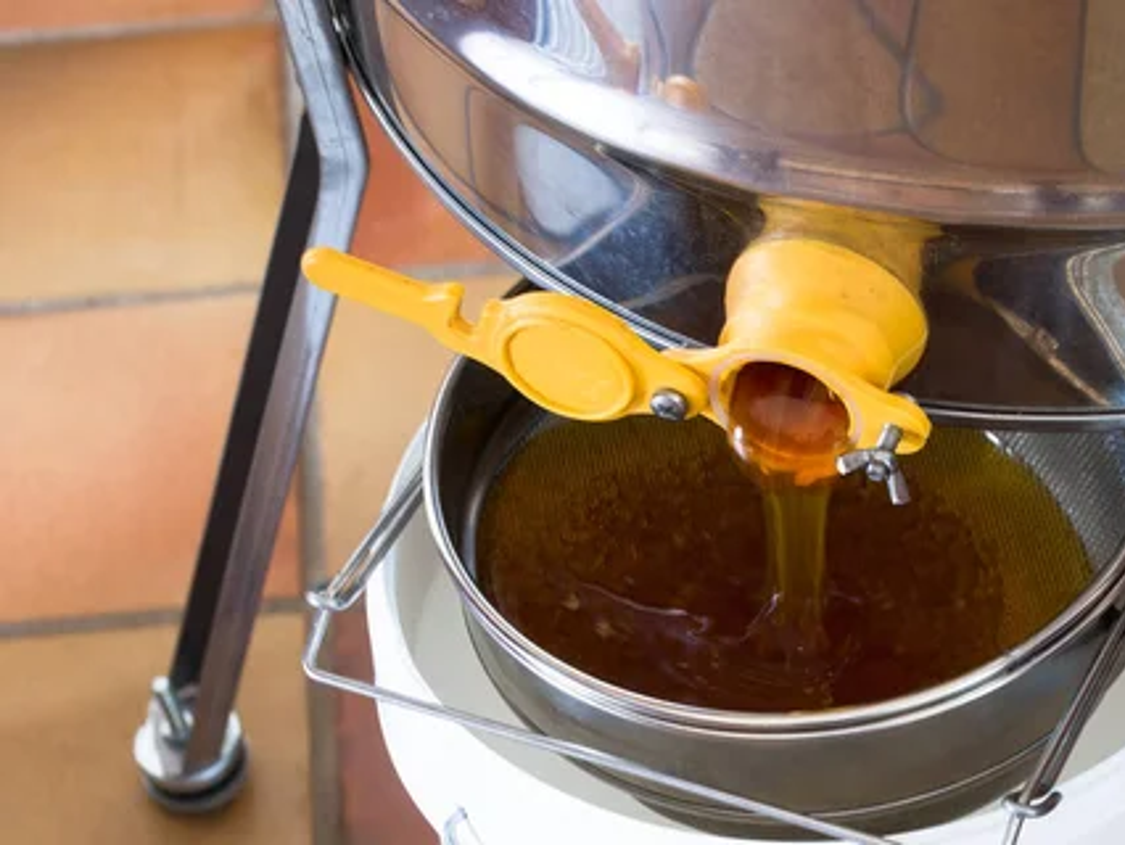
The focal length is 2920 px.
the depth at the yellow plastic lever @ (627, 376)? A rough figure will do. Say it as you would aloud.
eighty-one centimetres
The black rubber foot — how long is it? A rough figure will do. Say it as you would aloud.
four centimetres
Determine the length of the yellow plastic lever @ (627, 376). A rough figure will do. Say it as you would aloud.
seventeen centimetres
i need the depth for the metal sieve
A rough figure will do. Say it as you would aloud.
eighty-seven centimetres
